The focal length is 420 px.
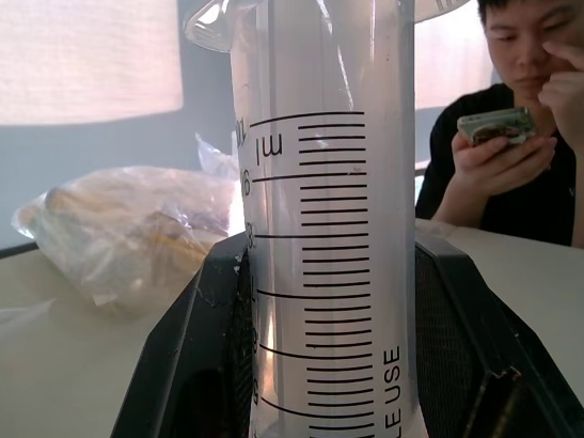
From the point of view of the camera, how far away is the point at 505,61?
0.60 m

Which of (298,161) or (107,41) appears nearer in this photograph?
(298,161)

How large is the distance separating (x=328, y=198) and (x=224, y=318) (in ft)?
0.09

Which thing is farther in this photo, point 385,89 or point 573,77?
point 573,77

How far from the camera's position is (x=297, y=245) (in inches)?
3.14

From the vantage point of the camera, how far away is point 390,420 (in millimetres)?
84

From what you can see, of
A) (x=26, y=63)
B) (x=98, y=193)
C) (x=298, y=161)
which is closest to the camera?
(x=298, y=161)

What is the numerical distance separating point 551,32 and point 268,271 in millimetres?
637

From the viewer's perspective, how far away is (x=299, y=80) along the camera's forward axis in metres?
0.08

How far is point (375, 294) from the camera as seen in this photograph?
3.15 inches

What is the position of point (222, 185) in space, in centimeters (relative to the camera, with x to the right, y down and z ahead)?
(-8.1, -4.0, 48.8)

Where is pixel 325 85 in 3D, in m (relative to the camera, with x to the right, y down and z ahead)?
(0.006, -0.025, 0.077)

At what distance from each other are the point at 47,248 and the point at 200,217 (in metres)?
0.16

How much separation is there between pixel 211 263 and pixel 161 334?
0.061 ft

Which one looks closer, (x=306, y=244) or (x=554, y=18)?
(x=306, y=244)

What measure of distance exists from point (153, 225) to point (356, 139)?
0.37 meters

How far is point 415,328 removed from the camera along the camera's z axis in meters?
0.09

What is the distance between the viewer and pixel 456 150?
521 mm

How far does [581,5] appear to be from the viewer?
0.54 metres

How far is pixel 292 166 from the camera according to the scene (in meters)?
0.08

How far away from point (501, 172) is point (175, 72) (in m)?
0.67

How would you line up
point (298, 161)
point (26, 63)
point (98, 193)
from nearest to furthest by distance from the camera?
1. point (298, 161)
2. point (98, 193)
3. point (26, 63)

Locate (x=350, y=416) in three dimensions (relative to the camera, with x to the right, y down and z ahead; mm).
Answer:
(11, 38, 82)
